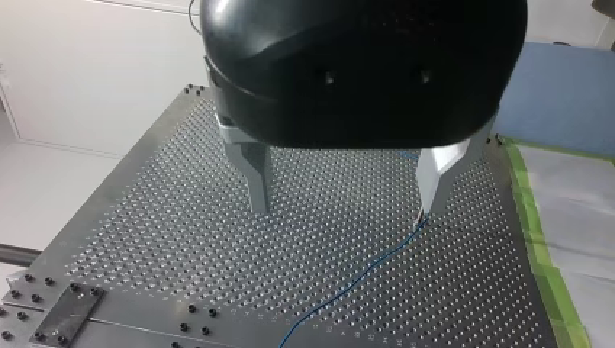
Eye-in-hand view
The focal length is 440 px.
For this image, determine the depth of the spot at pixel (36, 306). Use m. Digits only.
0.603

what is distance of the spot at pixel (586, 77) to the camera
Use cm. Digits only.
132.9

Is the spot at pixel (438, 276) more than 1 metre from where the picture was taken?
no

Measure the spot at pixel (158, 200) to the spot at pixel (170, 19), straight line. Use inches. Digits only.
38.6

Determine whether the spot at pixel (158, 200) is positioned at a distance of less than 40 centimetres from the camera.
no

